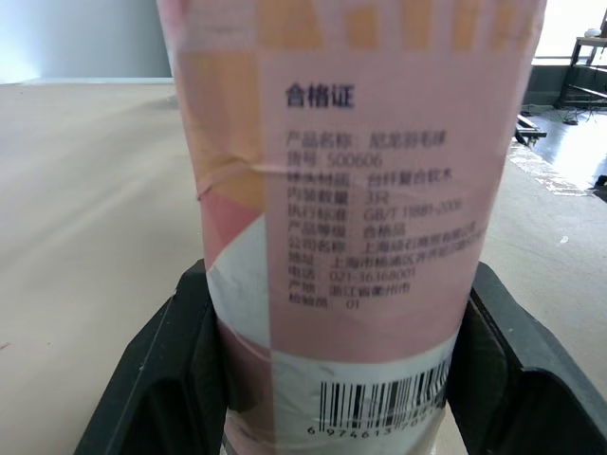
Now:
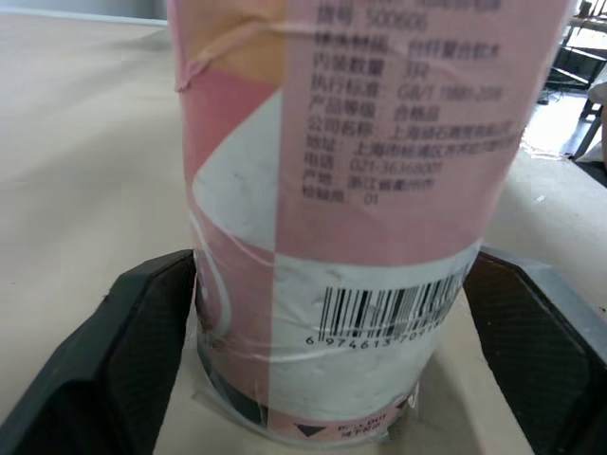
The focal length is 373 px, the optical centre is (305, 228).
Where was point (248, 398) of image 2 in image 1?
out of view
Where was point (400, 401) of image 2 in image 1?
out of view
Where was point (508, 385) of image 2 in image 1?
on the gripper
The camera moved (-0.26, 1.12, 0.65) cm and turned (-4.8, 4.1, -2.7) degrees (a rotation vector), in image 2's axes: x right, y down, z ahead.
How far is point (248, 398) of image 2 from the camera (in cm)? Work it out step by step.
In image 1: out of view, so can't triangulate
Estimated depth ≈ 7.8 cm
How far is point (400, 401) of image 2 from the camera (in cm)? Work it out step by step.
In image 1: out of view, so can't triangulate
Estimated depth ≈ 8.2 cm
